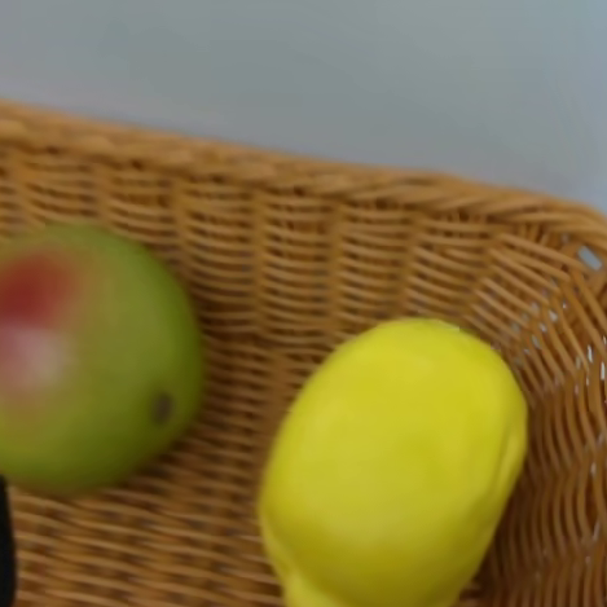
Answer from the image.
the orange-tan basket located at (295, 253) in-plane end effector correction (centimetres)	left by 0.3 / up by 0.0
